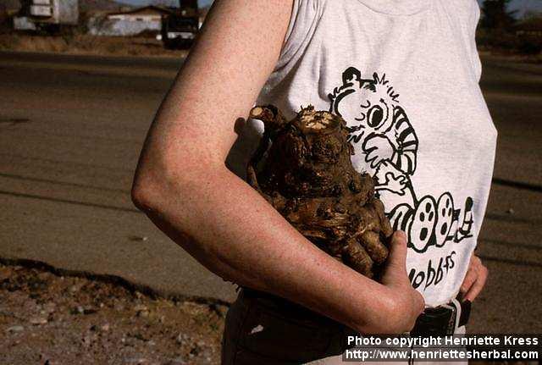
Along the camera's viewing axis, the large brown root at (320, 185) is 941 mm out.
